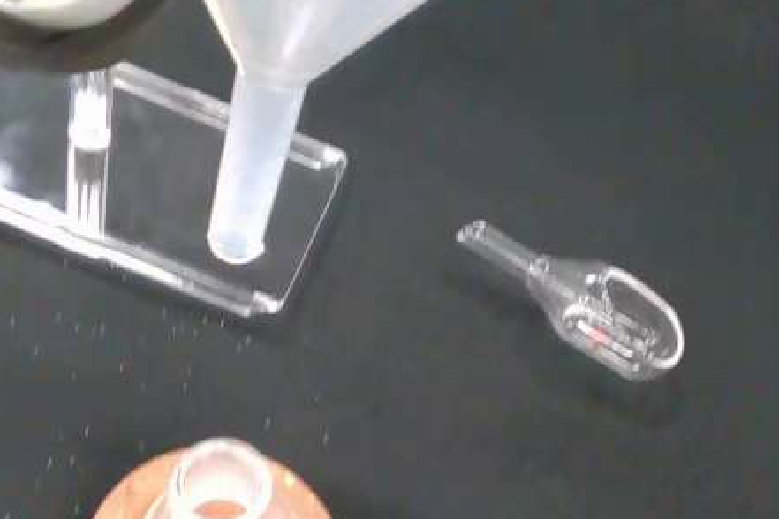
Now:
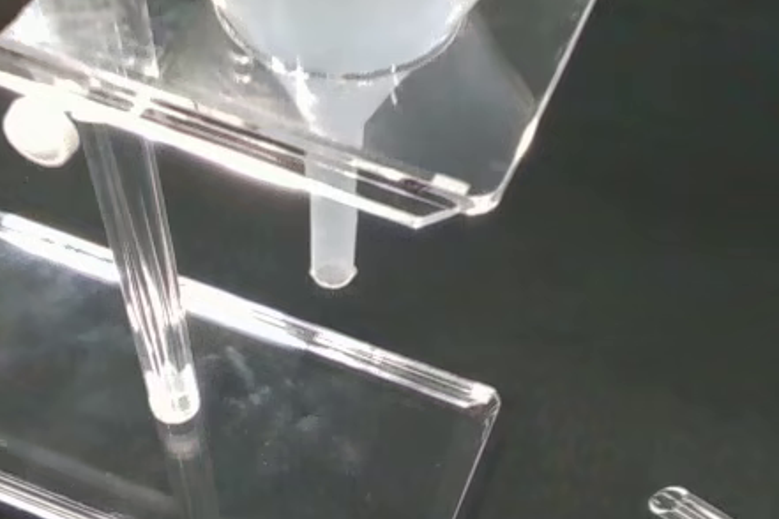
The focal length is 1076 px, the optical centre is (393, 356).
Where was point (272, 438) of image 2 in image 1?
[169, 173]
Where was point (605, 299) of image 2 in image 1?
[424, 105]
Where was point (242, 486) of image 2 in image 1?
[146, 203]
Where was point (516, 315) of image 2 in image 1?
[358, 108]
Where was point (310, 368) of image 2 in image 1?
[196, 126]
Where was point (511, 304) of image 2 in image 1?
[354, 101]
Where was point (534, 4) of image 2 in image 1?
out of view
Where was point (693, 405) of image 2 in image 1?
[489, 181]
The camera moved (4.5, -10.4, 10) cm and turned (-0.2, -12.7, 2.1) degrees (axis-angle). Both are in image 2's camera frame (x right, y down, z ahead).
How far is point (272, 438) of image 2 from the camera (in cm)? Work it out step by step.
Same point in image 1: (169, 173)
Lens distortion: small
With the camera's turn undone = (169, 173) rotated by (0.2, 12.7, -2.1) degrees = (404, 177)
Parallax in y = 177 - 438 = -261 px
Pixels from centre = 177 - 356 = -179 px
Depth = (focal length · move down - pixels from centre · move ahead) / parallax = (1076 · (-10.4) - (-179) · 10) / (-261) = (-11190.4 - (-1790)) / (-261) = -9400.4 / (-261) = 36.0 cm
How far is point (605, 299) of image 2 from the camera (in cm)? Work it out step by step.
Same point in image 1: (424, 105)
Lens distortion: small
With the camera's turn undone = (424, 105) rotated by (0.2, 12.7, -2.1) degrees = (659, 88)
Parallax in y = 88 - 299 = -211 px
Pixels from centre = 88 - 356 = -268 px
Depth = (focal length · move down - pixels from centre · move ahead) / parallax = (1076 · (-10.4) - (-268) · 10) / (-211) = (-11190.4 - (-2680)) / (-211) = -8510.4 / (-211) = 40.3 cm
